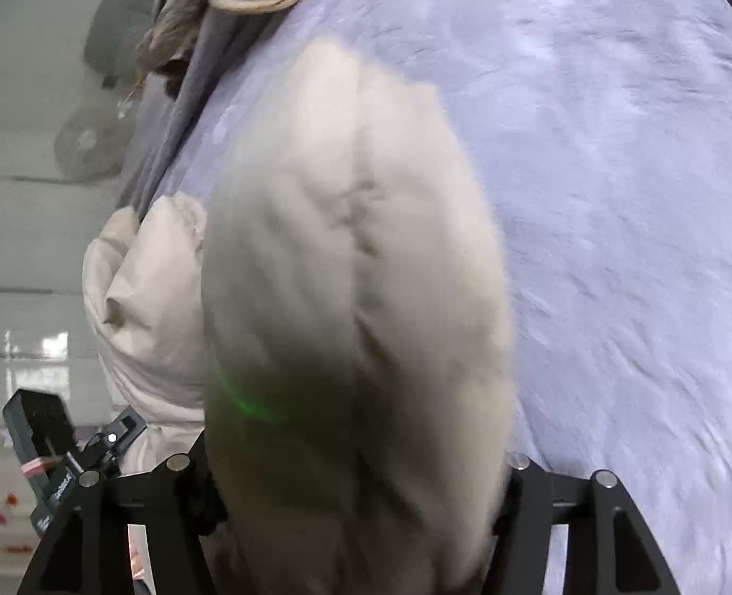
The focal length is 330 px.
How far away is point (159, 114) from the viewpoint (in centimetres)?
51.0

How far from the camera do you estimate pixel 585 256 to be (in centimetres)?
7.6

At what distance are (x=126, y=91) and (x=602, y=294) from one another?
1818 mm

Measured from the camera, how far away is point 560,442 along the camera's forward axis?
0.249 ft

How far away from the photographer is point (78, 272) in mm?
1331

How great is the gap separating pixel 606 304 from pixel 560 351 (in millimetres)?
19

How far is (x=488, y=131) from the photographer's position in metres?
0.10

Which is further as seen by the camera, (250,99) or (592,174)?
(250,99)

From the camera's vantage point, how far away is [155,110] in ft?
1.82

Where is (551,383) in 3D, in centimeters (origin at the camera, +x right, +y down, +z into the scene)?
(5.3, 2.4, 8.1)

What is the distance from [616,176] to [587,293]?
36 millimetres

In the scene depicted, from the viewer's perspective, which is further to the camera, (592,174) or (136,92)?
(136,92)

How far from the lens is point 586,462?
69 mm

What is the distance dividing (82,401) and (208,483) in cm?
188.4

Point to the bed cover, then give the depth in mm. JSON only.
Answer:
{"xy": [624, 217], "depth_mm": 68}

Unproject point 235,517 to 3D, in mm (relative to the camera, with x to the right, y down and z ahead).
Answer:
(-33, 56, 66)

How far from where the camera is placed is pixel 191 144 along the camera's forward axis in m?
0.34

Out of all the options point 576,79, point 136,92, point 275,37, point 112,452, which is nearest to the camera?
point 576,79

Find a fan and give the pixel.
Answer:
(88, 145)
